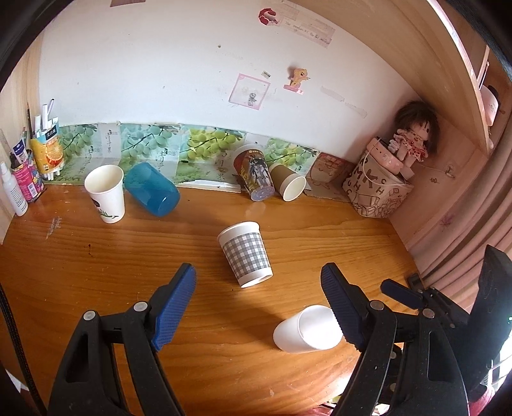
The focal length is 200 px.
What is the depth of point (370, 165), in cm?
51.3
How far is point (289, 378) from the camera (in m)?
0.21
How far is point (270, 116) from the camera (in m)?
0.43
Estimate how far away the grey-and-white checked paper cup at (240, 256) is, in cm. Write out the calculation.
Actual size ~ 6.0 cm
Endpoints: (227, 262), (264, 246)
Size in the image = sqrt((264 - 227)**2 + (262 - 246)**2) = 40 px
Depth = focal length * actual size / size in the image = 200 * 6.0 / 40 = 30.0 cm
